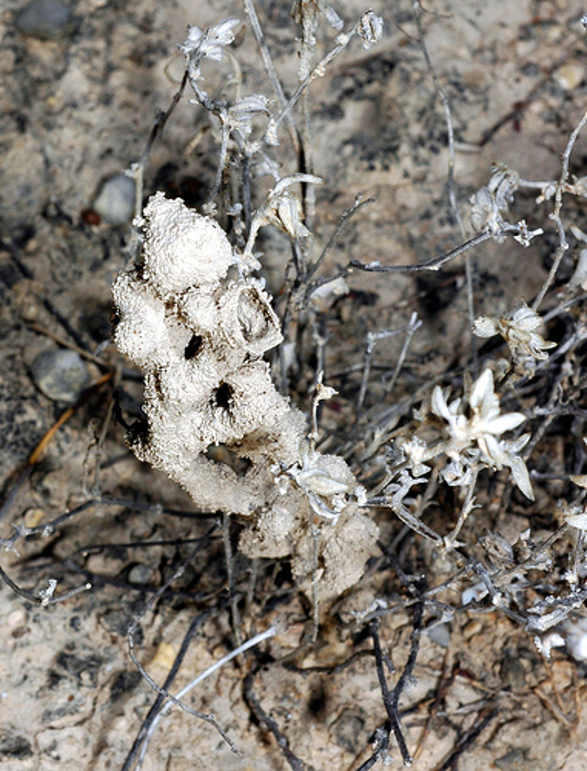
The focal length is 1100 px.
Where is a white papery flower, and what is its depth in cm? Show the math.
Pixel: (483, 432)
Endpoints: (438, 386), (532, 498)
Span in the image = sqrt((532 - 438)**2 + (498 - 386)**2) = 146 px
Actual span ~ 1.7 cm
Distance = focal length * actual span / span in the image = 1100 * 1.7 / 146 = 12.8 cm
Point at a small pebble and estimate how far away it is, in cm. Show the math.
Pixel: (60, 375)
Endpoints: (33, 363), (85, 386)
Span in the image = sqrt((85 - 33)**2 + (386 - 363)**2) = 57 px
Actual span ~ 1.1 cm
Distance = focal length * actual span / span in the image = 1100 * 1.1 / 57 = 21.2 cm
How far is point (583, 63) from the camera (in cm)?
24.1
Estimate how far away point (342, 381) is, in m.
0.21
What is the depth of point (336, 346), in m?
0.22
